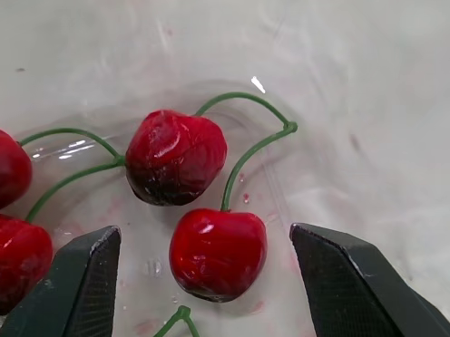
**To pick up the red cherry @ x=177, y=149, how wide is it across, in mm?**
I'd say 31 mm.

